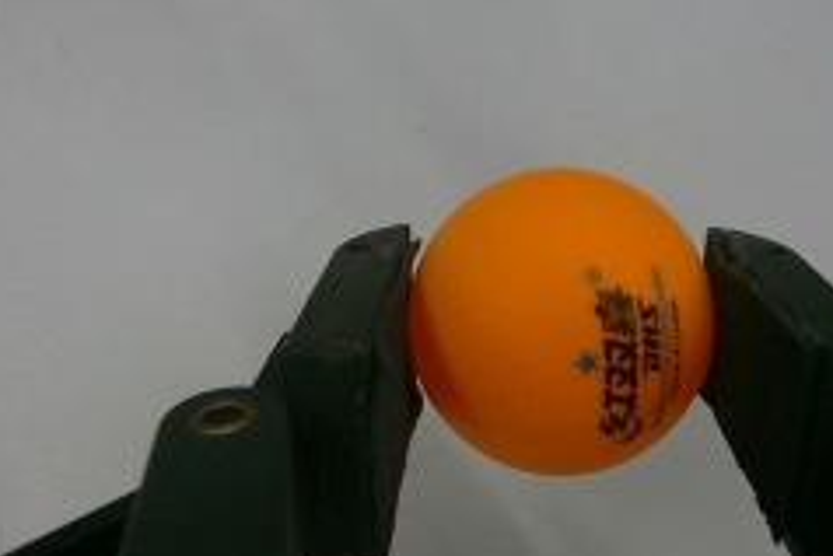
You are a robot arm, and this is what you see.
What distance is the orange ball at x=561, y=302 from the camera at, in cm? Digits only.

7.7

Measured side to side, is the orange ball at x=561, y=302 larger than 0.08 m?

no

